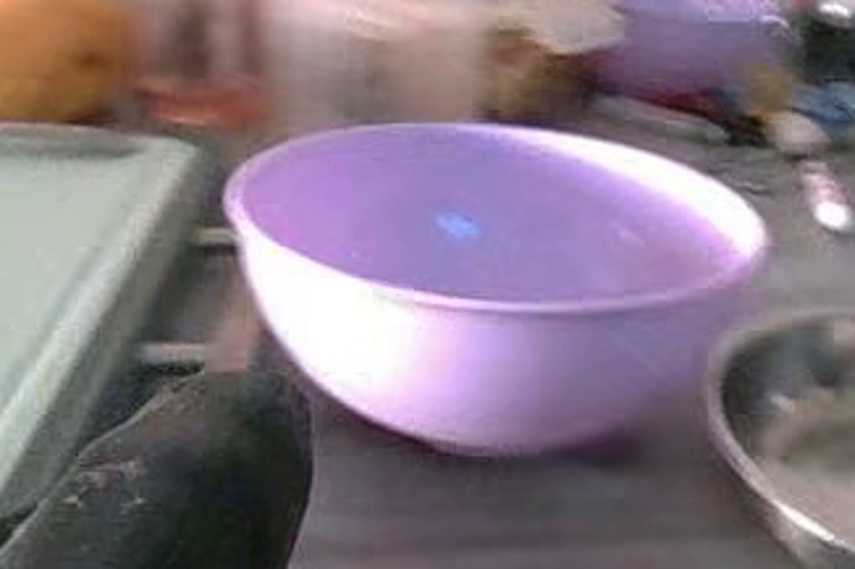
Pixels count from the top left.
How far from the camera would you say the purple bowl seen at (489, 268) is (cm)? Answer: Approximately 32.3 cm.
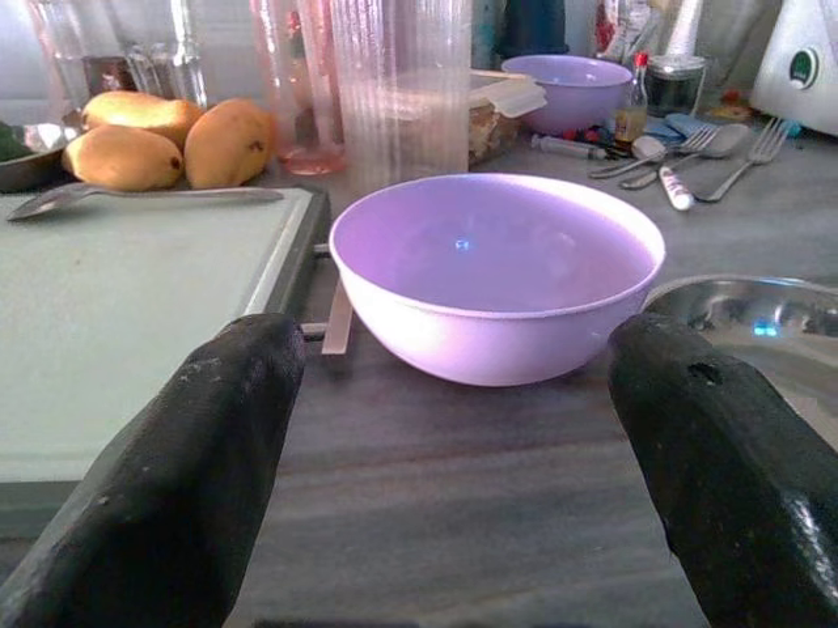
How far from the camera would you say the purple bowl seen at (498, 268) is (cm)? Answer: Approximately 26.8 cm.
